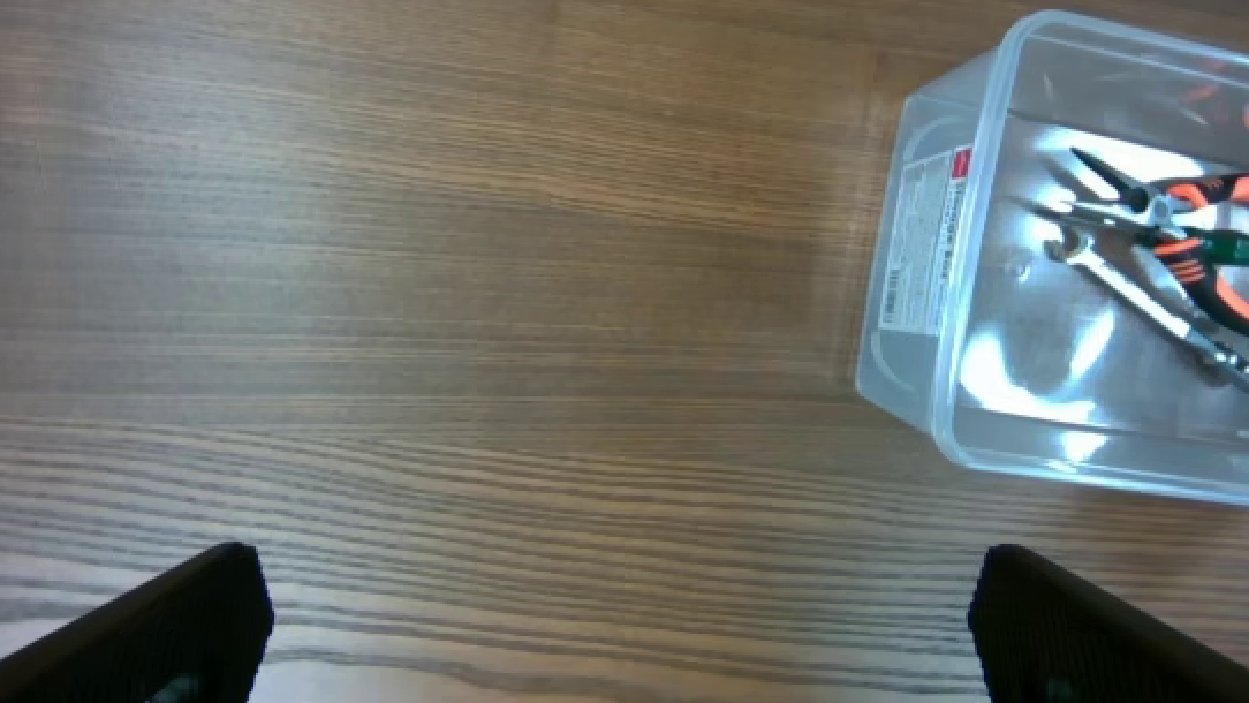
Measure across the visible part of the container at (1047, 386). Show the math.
Real size ≈ 19.3 cm
Edges: (1103, 486), (1165, 38)
Size in the image = √((1165 − 1103)² + (486 − 38)²) = 452 px
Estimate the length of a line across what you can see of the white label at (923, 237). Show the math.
Real size ≈ 8.1 cm
Edges: (909, 330), (937, 155)
Size in the image = √((937 − 909)² + (330 − 155)²) = 177 px
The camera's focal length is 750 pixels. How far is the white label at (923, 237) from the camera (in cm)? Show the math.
Distance from the camera = focal length × real size / size in the image = 750 × 8.1 / 177 = 34.3 cm
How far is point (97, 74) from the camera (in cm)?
32.7
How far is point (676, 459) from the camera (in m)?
0.38
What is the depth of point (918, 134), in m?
0.37
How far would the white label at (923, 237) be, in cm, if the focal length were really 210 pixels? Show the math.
Distance from the camera = focal length × real size / size in the image = 210 × 8.1 / 177 = 9.6 cm
